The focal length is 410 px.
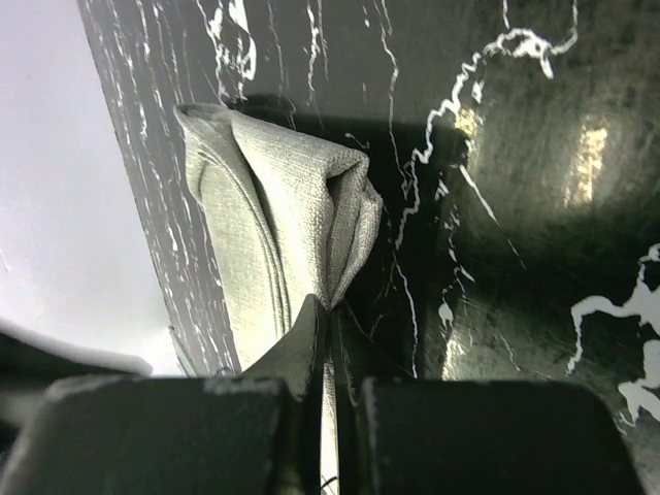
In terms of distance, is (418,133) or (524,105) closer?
(524,105)

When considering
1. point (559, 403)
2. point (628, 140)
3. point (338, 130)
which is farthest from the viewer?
point (338, 130)

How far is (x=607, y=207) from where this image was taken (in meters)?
0.08

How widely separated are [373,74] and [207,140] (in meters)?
0.11

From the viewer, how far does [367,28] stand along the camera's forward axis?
0.403 ft

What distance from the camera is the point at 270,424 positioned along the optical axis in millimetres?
37

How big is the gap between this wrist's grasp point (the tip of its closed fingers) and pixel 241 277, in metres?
0.12

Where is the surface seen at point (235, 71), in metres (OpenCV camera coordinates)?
(-0.051, -0.093, 0.208)

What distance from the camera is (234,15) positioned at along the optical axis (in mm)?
190

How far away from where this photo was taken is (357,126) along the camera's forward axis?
0.464 feet

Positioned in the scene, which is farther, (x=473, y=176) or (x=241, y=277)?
(x=241, y=277)

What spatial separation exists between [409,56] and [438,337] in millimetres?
91

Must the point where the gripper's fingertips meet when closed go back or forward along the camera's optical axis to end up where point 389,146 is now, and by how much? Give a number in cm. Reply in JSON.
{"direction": "back", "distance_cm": 1.8}

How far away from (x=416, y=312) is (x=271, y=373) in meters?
0.08

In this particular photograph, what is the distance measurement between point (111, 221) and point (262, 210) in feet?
2.14

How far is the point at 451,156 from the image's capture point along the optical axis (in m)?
0.11

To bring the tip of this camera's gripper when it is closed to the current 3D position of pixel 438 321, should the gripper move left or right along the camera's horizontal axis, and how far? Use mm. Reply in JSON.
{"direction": "right", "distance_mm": 38}

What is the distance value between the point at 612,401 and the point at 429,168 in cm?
7.6

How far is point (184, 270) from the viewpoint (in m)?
0.51

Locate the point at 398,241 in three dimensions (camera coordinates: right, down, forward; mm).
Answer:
(23, -4, 143)

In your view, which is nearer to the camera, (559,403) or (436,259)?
(559,403)

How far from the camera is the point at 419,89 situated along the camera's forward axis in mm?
114

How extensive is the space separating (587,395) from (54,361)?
262 mm

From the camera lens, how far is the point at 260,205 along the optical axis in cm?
19.0

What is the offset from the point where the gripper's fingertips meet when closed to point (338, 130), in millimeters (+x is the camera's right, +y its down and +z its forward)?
(3, -65, 2)

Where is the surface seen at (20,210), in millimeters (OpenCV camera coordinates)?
(-508, -66, 645)

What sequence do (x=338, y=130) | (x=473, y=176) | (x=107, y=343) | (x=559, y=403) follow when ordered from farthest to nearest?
(x=107, y=343), (x=338, y=130), (x=473, y=176), (x=559, y=403)
